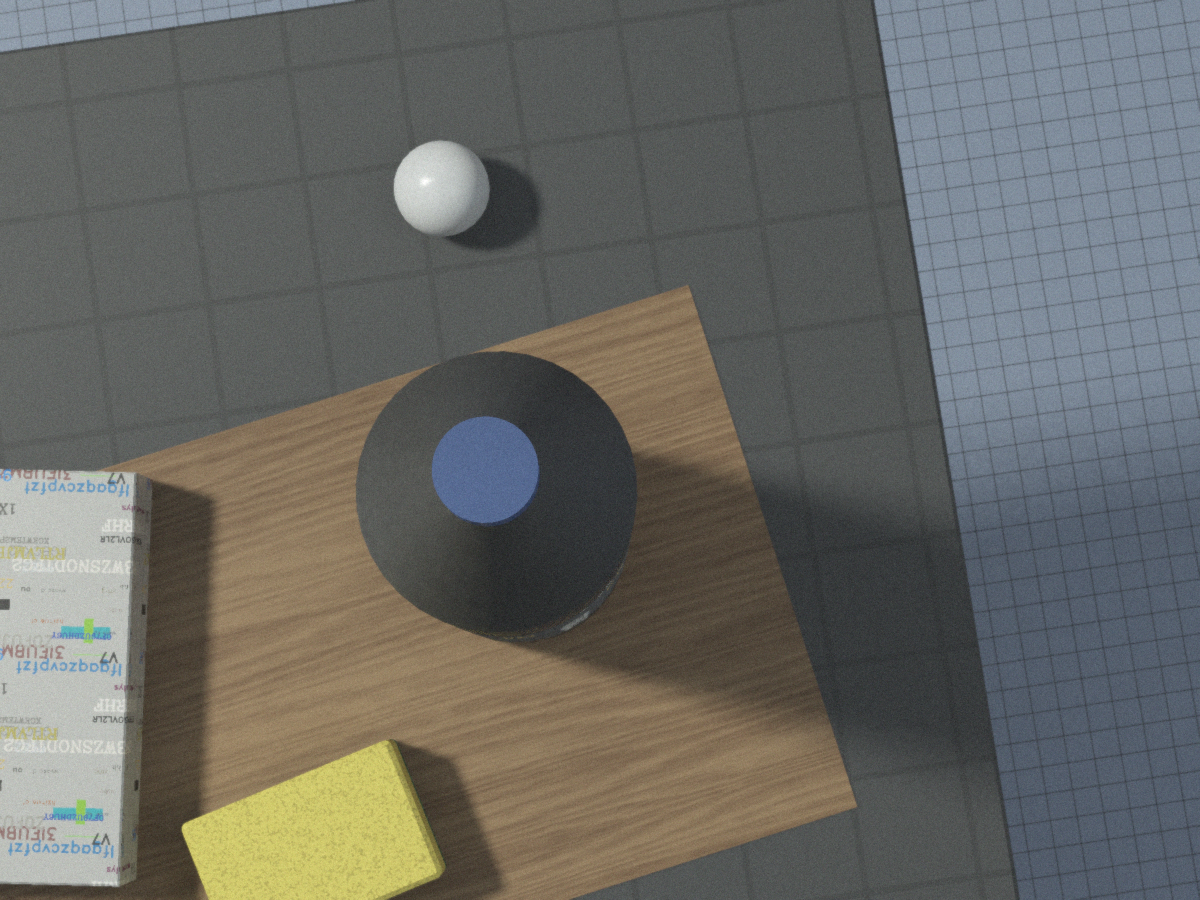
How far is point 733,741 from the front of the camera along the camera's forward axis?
100.4 cm

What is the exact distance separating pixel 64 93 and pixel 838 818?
0.43 m

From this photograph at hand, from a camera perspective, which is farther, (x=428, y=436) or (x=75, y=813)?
(x=75, y=813)

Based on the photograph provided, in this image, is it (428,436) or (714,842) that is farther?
(714,842)

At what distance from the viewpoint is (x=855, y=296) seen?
1022 mm

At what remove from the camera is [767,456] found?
39.99 inches

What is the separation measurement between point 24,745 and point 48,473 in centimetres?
10.6

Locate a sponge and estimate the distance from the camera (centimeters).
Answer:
(321, 835), 96.9 centimeters

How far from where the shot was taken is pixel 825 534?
1.01m

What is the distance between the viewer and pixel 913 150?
6.332ft

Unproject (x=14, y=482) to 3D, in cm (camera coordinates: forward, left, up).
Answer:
(97.7, 22.9, -1.3)

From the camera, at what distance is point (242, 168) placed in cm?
102.6

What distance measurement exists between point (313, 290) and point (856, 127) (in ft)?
0.76

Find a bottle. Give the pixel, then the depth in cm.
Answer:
(499,496), 70.2 cm

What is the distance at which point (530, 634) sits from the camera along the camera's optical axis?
33.85 inches

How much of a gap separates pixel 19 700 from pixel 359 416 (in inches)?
6.89

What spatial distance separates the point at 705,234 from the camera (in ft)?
3.36

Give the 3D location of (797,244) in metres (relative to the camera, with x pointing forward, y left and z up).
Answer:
(1.024, -0.081, 0.084)
